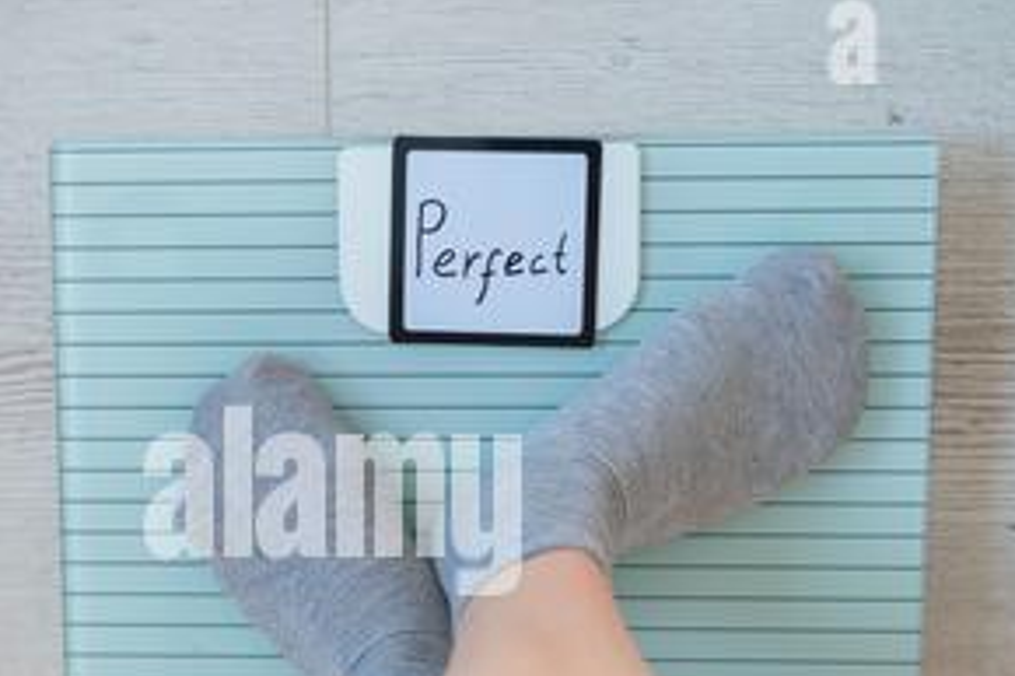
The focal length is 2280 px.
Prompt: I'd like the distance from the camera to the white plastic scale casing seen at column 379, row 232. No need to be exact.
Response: 98 cm

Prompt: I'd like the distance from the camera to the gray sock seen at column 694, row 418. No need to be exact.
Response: 100 cm

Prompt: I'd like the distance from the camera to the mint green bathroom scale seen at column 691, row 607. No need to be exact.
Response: 100 cm

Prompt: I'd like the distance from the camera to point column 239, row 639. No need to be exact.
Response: 101 cm

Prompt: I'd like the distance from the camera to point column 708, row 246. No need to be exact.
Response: 98 cm

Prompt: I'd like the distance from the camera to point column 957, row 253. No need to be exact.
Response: 99 cm

